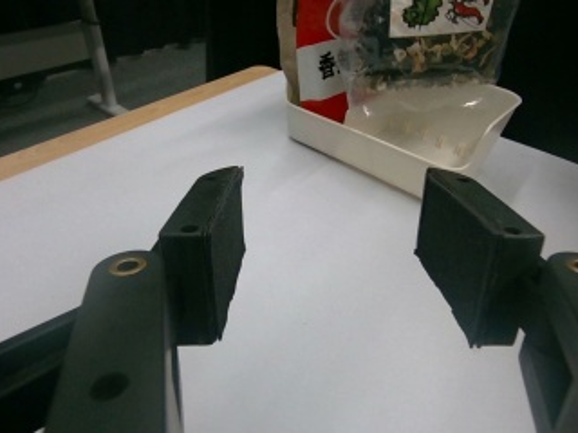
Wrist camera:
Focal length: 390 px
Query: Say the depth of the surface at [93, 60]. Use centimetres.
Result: 167.1 cm
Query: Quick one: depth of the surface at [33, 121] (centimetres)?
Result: 176.0 cm
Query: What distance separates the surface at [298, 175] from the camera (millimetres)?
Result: 425 mm
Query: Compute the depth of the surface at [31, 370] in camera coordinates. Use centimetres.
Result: 6.7 cm
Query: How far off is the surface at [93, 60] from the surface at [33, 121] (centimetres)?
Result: 39.3 cm
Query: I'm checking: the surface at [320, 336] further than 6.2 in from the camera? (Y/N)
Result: Y
